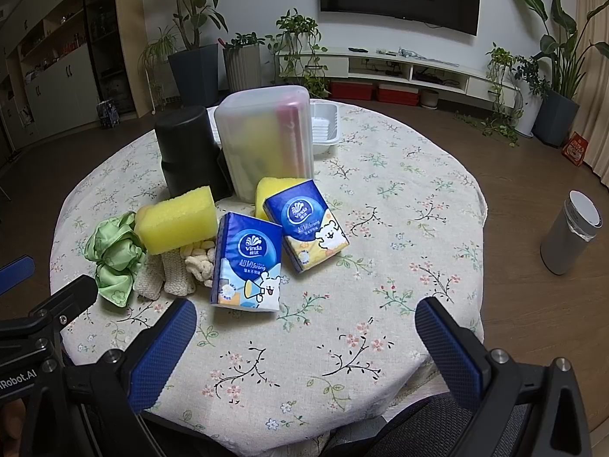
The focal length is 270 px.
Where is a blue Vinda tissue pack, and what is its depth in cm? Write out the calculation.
Location: (249, 244)
Edges: (244, 309), (253, 217)
Apparent size = sqrt((253 - 244)**2 + (309 - 217)**2) = 92 px
Actual size ~ 7.2 cm
Depth = focal length * actual size / apparent size = 270 * 7.2 / 92 = 21.1 cm
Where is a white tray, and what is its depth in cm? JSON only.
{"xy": [324, 129], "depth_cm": 47.0}
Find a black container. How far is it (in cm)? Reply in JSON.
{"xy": [194, 68], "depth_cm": 165.1}
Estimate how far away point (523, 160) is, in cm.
137.3
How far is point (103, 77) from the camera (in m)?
1.750
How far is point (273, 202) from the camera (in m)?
0.237
